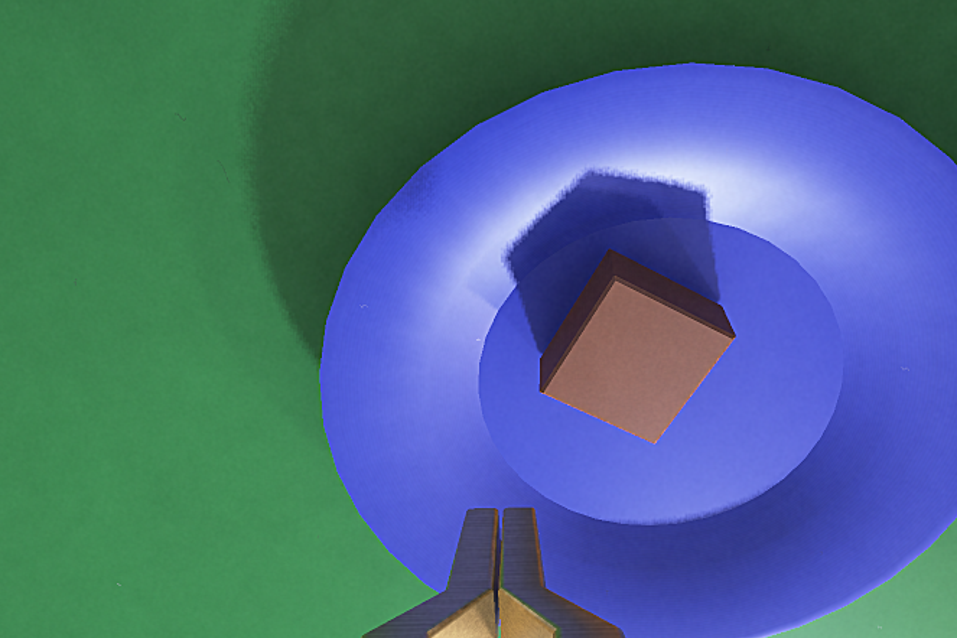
(1) For alignment with the plate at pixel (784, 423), would you move the gripper left or right?
Solution: right
(2) How far should the end effector advance along its axis to be level with the block? Roughly is fine.
Solution: 1 inch
(3) aligned with the spot at pixel (593, 280) within 1 inch?
Solution: no
(4) Is the block on the left or right of the gripper as seen in the photo?
Solution: right
(5) As seen by the hand camera, should the hand move up or down to line up on the spot at pixel (514, 302)?
Solution: up
